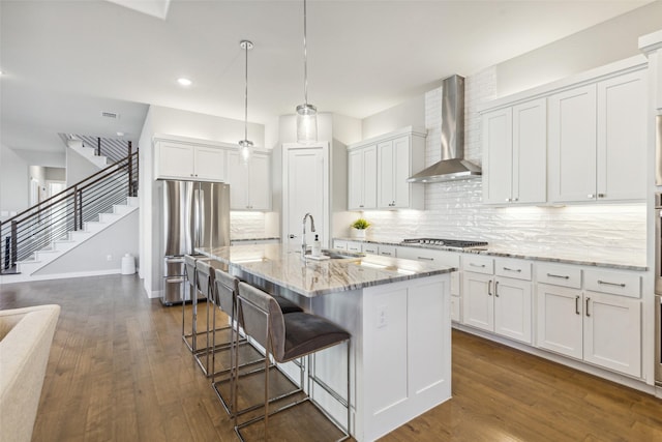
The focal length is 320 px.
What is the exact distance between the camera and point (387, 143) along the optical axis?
192 inches

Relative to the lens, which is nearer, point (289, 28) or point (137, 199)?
point (289, 28)

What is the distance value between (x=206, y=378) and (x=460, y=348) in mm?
2340

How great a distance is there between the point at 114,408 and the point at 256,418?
1.00 meters

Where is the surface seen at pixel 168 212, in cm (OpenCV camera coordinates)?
(-240, -12, 471)

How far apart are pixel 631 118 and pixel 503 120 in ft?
3.58

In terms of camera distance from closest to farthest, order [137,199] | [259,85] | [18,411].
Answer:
1. [18,411]
2. [259,85]
3. [137,199]

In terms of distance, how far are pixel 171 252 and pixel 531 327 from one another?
4624 mm

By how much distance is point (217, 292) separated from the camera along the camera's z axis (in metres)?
2.49

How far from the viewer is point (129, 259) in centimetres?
729

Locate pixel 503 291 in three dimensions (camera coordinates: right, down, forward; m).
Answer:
(1.67, 0.68, 3.09)

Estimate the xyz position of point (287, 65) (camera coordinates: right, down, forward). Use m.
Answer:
(-0.53, -1.87, 3.86)

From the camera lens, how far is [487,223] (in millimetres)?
3898

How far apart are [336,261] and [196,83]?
338cm

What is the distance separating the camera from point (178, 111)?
533cm

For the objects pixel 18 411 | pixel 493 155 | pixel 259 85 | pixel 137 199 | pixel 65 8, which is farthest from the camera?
pixel 137 199

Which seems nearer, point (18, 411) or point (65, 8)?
point (18, 411)

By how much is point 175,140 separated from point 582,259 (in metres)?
5.29

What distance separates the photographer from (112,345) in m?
3.24

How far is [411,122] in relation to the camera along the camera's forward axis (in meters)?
4.96

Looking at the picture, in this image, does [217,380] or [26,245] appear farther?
[26,245]

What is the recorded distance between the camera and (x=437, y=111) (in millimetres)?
4555

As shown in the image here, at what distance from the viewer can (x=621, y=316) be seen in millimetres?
2379
